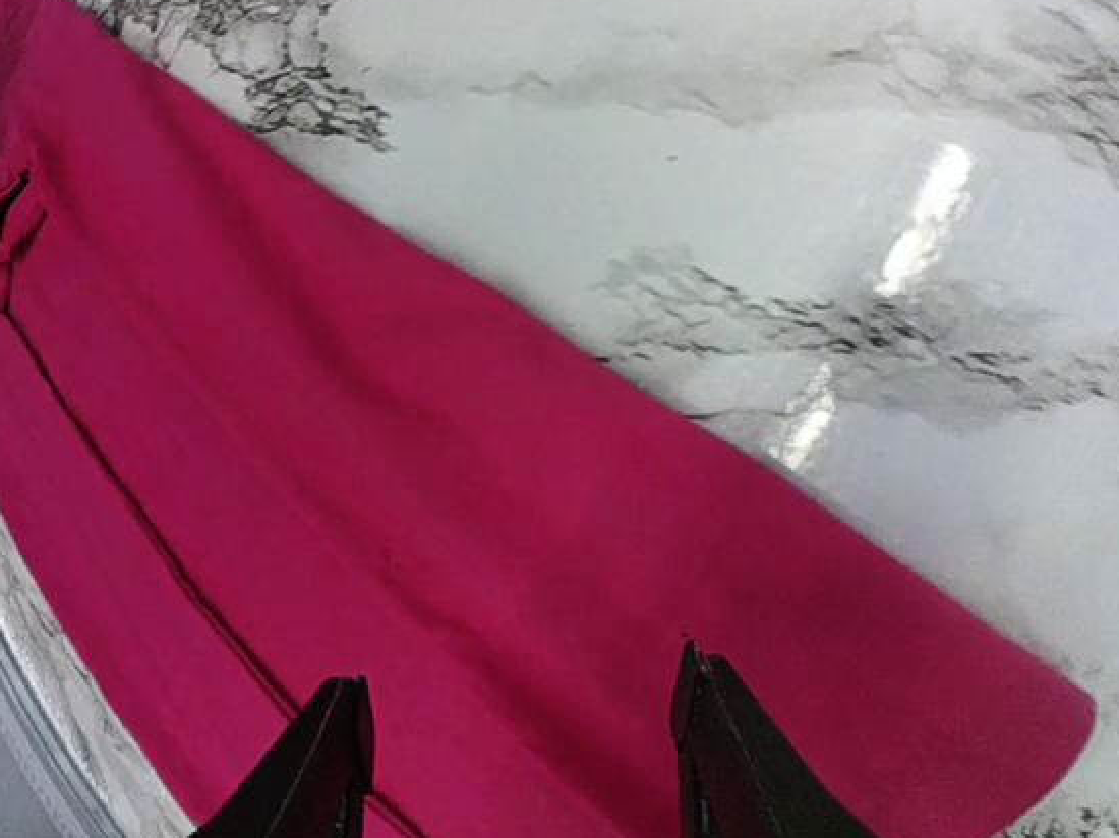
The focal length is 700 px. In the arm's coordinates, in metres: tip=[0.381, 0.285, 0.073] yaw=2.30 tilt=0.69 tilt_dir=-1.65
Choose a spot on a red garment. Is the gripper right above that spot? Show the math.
Red garment: at (291, 456)
Where the gripper would land: (637, 598)
Gap right in the picture: about -0.103 m
Gap up in the picture: about 0.026 m
Picture right, in the arm's axes = (cos(yaw), sin(yaw)) = (cos(2.30), sin(2.30)) = (-0.666, 0.746)
Picture up, in the arm's axes = (-sin(yaw), cos(yaw)) = (-0.746, -0.666)
Move = gap right * picture right + gap up * picture up = -0.103 * (-0.666, 0.746) + 0.026 * (-0.746, -0.666) = (0.049, -0.094) m
New position = tip + move = (0.381, 0.285) + (0.049, -0.094) = (0.430, 0.191) m
Distance to move = sqrt(0.049^2 + (-0.094)^2) = 0.106 m
Lined up (within 0.02 m)? 0.106 >= 0.02, so no
